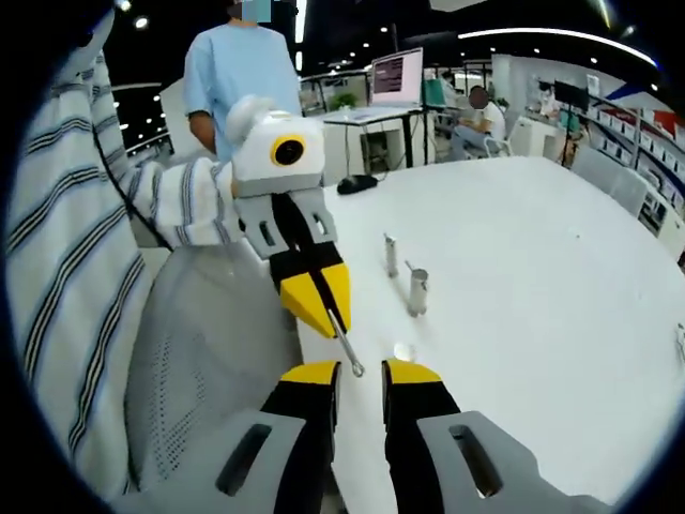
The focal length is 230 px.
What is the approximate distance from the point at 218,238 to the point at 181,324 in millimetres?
109

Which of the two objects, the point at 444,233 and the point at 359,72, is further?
the point at 359,72

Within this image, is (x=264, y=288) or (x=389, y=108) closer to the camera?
(x=264, y=288)

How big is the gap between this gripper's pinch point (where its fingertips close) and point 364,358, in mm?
125

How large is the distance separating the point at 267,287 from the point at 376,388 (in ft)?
0.66

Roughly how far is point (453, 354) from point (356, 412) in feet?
0.40

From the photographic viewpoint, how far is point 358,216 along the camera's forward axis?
470mm

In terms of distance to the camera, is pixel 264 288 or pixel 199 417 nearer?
pixel 199 417

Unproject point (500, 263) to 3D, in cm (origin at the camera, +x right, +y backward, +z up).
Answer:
(23.4, -30.9, -0.6)

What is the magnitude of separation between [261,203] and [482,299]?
0.28 meters

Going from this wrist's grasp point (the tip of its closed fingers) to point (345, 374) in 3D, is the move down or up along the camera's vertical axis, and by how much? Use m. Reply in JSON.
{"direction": "down", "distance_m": 0.064}

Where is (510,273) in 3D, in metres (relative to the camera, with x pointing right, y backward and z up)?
(0.241, -0.290, -0.021)

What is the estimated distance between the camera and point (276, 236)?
160 millimetres

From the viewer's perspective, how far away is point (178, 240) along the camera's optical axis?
20.9cm

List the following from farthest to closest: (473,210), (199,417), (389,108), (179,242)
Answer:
(389,108) → (473,210) → (179,242) → (199,417)

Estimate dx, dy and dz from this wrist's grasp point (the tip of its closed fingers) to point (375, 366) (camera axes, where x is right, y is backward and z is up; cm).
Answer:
(1.9, -10.4, -5.6)

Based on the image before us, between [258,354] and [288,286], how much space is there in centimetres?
14.8

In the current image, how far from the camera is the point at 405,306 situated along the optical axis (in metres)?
0.28

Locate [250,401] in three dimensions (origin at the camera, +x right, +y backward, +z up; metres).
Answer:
(-0.110, -0.189, -0.150)

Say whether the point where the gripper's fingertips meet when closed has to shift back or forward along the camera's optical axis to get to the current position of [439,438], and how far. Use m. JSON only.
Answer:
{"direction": "back", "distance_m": 0.080}

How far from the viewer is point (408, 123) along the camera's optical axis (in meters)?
0.83

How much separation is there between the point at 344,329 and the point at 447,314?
0.17 m

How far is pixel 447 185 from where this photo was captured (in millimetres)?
531

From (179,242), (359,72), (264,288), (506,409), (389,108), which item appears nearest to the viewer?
(506,409)

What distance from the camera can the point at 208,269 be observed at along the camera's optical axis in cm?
23.8

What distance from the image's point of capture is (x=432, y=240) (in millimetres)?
377

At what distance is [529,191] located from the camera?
47.8cm
